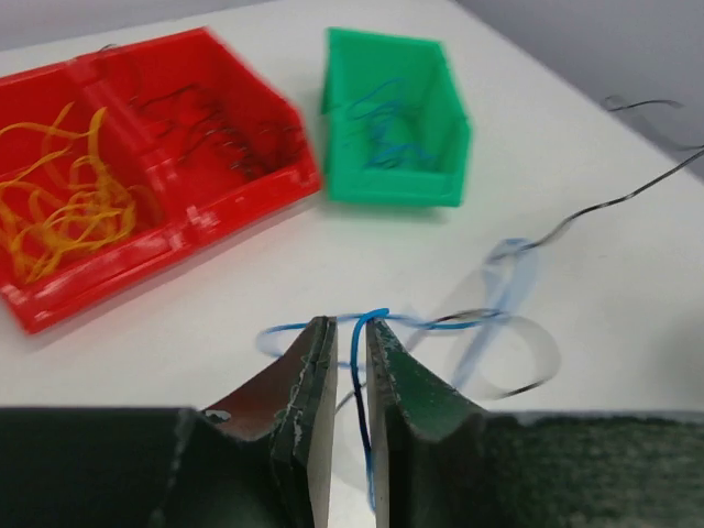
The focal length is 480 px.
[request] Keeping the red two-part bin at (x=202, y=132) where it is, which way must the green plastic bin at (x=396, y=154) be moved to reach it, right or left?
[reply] left
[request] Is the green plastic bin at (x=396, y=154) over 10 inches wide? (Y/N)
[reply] N
